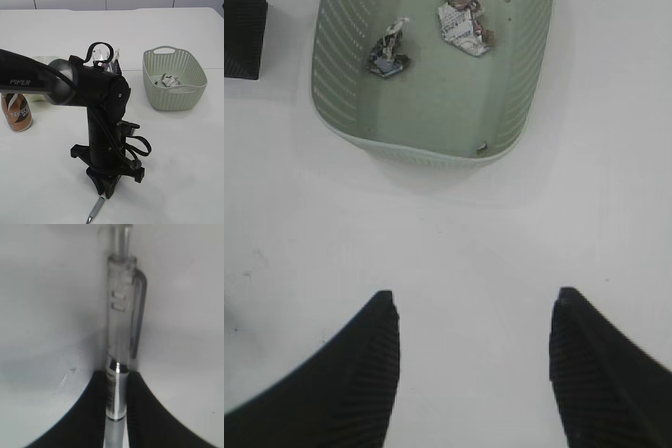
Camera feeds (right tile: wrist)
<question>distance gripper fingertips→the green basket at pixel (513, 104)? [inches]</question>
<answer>About 11.5 in from the green basket at pixel (513, 104).</answer>
